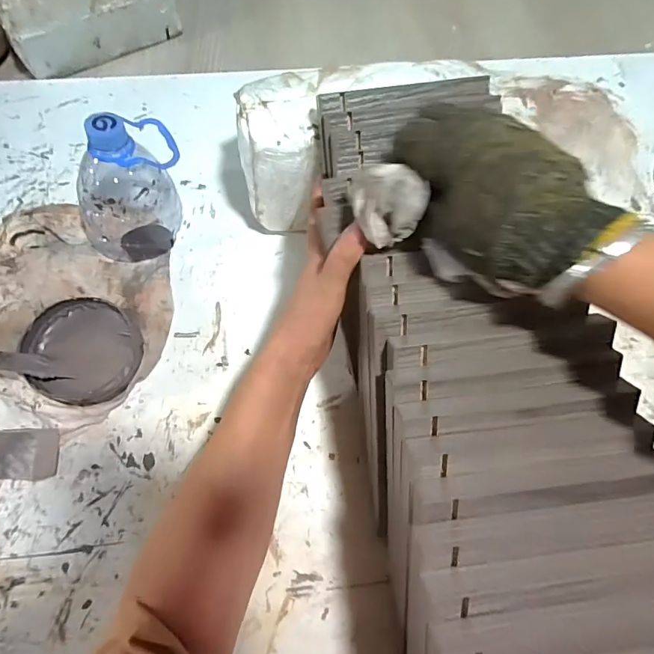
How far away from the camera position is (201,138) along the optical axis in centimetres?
50.0

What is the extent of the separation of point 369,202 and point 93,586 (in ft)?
1.180

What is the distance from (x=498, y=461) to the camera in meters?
0.248

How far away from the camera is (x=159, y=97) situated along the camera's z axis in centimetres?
52.3

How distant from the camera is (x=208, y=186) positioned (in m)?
0.475

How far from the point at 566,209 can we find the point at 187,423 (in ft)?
1.092

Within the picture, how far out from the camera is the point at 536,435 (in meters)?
0.253

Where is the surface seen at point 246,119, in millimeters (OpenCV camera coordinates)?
(-70, -181, 354)

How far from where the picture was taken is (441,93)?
0.345 metres

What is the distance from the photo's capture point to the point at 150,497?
1.174 feet

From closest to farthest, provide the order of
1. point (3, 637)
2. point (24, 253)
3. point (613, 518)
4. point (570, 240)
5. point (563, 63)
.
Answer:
1. point (570, 240)
2. point (613, 518)
3. point (3, 637)
4. point (24, 253)
5. point (563, 63)

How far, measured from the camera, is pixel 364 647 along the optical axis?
0.330m

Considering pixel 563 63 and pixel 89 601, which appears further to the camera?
pixel 563 63

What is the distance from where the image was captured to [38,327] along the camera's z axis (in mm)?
365

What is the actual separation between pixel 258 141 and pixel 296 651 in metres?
0.404

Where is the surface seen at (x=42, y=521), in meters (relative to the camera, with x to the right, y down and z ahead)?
(-0.237, 0.161, 0.347)

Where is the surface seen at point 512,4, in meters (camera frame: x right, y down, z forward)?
(0.281, -0.491, 0.628)

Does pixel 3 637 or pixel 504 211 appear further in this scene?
pixel 3 637

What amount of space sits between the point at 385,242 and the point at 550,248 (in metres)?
0.094

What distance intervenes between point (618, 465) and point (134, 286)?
1.349ft

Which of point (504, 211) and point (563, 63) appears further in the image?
point (563, 63)

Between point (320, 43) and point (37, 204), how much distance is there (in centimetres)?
43.6

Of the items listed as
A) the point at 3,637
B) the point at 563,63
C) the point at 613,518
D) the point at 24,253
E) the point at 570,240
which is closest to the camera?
the point at 570,240
